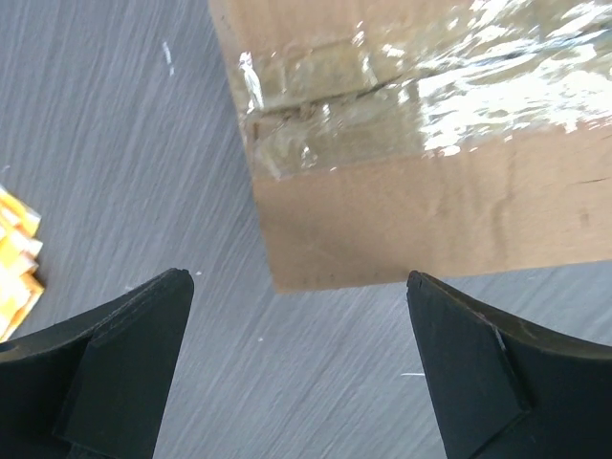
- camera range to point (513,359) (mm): 76
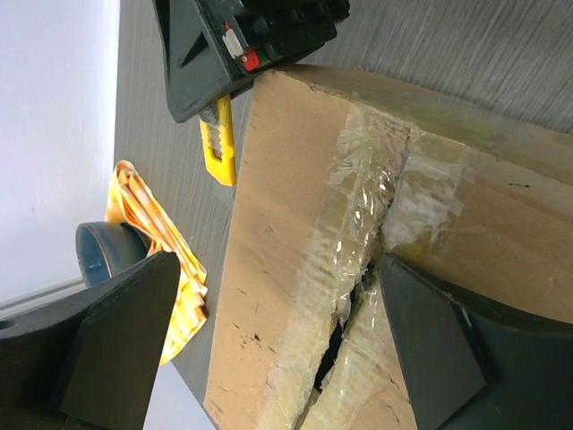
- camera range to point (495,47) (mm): 180
